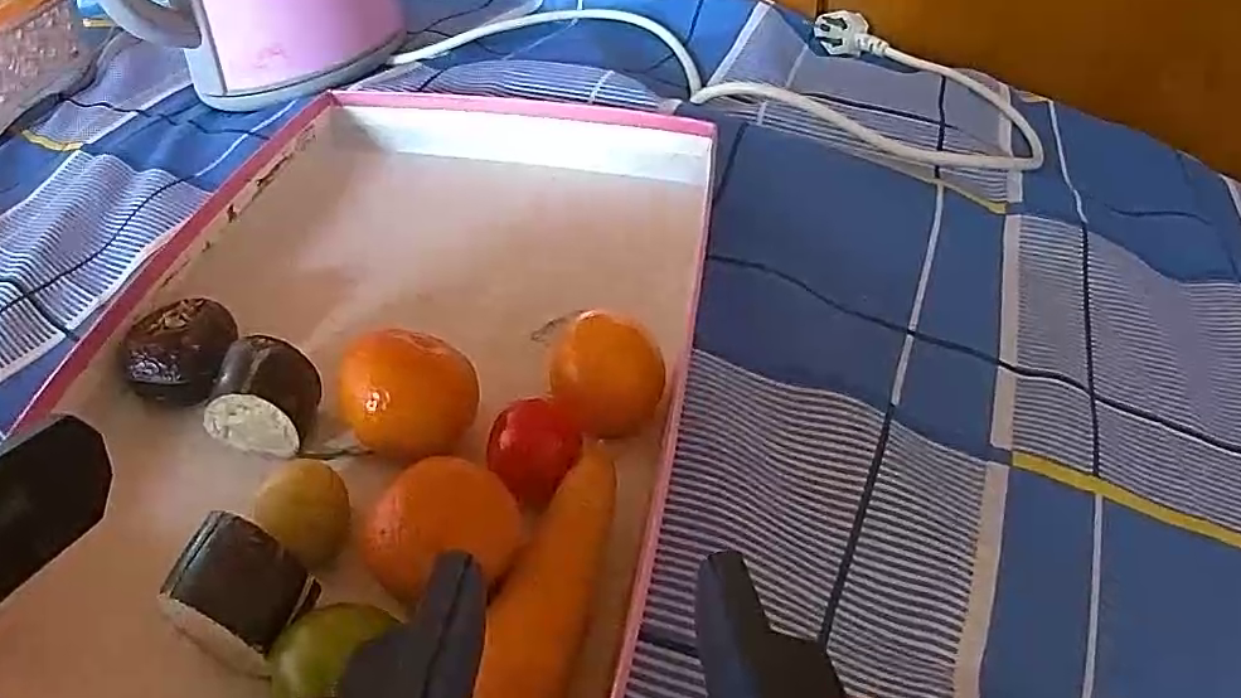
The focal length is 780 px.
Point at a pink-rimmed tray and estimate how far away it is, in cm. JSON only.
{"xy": [529, 115], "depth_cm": 33.0}
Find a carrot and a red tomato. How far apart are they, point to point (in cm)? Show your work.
Carrot: pixel (536, 644), depth ≈ 15.7 cm
Red tomato: pixel (533, 446), depth ≈ 19.7 cm
Difference across the image ≈ 3.8 cm
Depth difference = 19.7 - 15.7 = 4.0 cm
Total distance = √(difference across the image² + depth difference²) = √(3.8² + 4.0²) = 5.5 cm
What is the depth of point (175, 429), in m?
0.228
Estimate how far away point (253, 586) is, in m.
0.158
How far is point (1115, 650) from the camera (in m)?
0.172
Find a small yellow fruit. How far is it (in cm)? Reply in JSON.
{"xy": [304, 508], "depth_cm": 18.6}
